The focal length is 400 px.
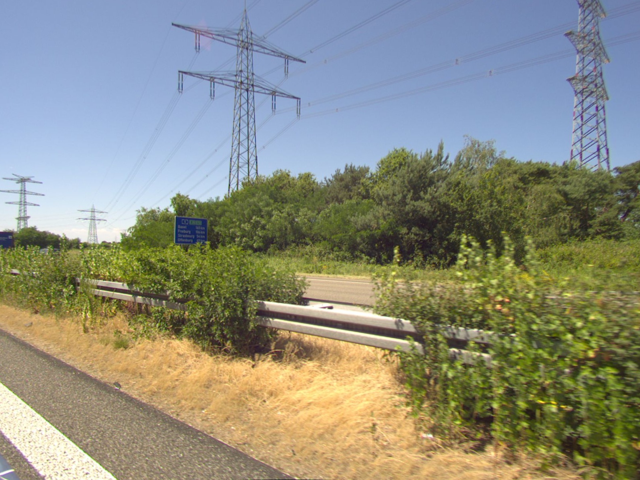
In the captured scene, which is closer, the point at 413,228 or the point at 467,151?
the point at 413,228

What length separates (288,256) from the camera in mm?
34527

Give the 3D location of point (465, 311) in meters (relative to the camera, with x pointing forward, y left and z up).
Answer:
(10.50, -3.70, -1.76)

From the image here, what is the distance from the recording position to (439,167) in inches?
1136

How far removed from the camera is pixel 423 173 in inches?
1159

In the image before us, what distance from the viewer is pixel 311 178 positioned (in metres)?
55.3

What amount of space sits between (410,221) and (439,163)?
4.46 meters

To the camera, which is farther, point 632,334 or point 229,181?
point 229,181

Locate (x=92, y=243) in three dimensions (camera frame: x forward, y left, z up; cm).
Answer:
(825, 490, -7)

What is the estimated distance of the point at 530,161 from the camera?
4096 centimetres

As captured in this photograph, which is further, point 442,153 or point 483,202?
point 442,153

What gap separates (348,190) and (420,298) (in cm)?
4712

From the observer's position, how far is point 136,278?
6.95 meters

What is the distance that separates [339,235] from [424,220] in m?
7.23

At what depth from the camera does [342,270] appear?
93.7 feet

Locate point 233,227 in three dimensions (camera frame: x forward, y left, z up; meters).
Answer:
(39.46, 8.65, 1.19)

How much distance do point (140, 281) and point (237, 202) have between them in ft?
134

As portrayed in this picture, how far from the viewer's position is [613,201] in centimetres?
5683

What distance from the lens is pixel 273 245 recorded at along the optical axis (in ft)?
121

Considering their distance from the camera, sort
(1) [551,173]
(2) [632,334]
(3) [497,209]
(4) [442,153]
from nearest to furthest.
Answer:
(2) [632,334] → (3) [497,209] → (4) [442,153] → (1) [551,173]

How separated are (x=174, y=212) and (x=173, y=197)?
6.26 feet

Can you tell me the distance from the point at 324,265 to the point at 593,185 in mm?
24212

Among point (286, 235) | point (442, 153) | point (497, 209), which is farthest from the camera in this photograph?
point (286, 235)
